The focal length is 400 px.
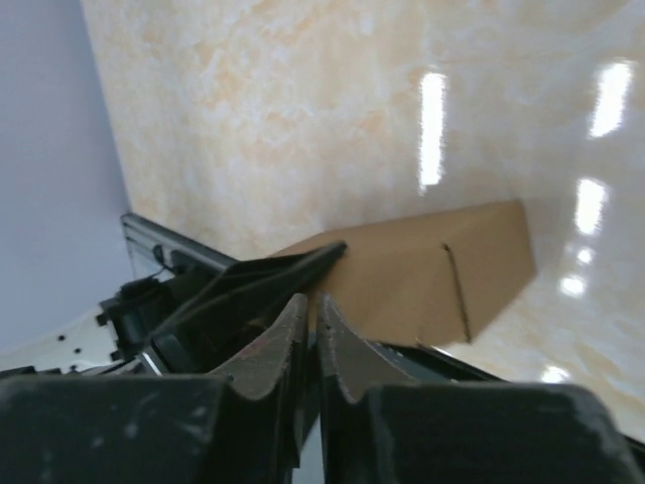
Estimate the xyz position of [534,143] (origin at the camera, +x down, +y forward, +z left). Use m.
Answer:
(-0.059, 0.227, -0.123)

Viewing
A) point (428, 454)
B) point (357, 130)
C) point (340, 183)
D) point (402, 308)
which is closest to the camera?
point (428, 454)

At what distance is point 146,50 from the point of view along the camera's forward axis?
50.3cm

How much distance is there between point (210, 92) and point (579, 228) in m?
0.378

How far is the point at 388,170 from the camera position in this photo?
0.997ft

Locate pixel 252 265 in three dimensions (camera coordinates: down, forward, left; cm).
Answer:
(1.3, 25.8, 4.6)

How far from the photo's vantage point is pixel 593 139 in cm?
20.6

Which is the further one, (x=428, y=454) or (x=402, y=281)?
(x=402, y=281)

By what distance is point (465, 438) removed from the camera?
3.1 centimetres

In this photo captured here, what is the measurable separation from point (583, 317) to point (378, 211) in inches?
6.25

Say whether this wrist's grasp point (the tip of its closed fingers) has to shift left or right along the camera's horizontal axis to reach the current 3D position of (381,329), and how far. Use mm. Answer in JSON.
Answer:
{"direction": "right", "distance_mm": 31}

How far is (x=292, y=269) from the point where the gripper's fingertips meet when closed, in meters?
0.080

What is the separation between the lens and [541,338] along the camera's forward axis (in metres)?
0.261

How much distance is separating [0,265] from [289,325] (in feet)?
2.480

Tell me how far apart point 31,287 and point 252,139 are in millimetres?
553

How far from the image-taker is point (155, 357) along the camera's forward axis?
6.96 inches

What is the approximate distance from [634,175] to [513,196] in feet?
0.200

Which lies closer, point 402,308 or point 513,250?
point 402,308

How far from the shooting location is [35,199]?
661 mm

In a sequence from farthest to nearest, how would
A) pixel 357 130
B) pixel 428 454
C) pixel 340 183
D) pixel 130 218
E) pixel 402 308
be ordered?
pixel 130 218
pixel 340 183
pixel 357 130
pixel 402 308
pixel 428 454

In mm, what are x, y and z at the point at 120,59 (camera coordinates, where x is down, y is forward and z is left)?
(-268, 564, 292)

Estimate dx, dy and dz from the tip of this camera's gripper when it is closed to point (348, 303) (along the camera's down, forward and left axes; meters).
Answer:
(0.010, 0.059, -0.017)

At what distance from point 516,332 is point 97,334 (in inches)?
16.95

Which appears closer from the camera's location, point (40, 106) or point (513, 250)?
point (513, 250)

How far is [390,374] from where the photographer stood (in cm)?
7.6

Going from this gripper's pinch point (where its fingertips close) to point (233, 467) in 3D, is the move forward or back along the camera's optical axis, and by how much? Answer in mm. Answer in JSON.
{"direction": "back", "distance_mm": 118}

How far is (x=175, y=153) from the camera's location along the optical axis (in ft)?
1.760
